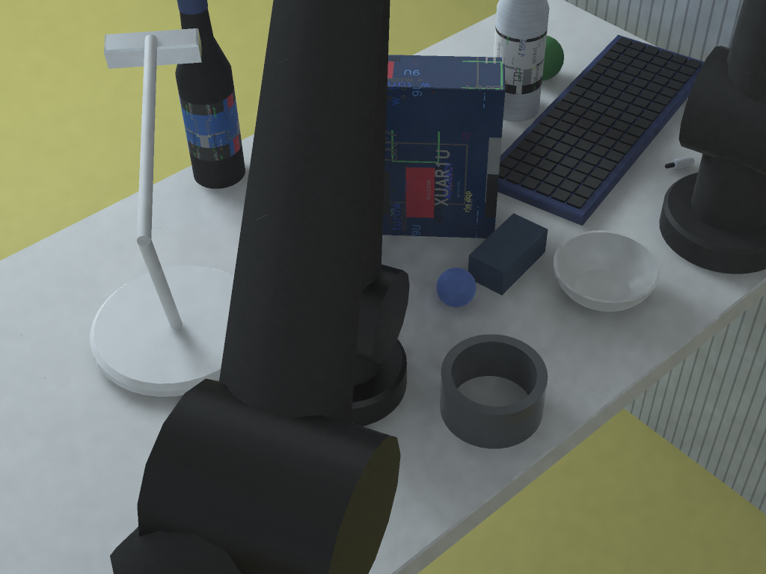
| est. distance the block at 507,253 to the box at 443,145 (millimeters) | 128 |
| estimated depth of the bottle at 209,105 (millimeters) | 1134 |
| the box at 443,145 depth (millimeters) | 1061 |
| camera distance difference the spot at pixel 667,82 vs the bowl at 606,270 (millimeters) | 223 |
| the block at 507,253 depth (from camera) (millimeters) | 1080 |
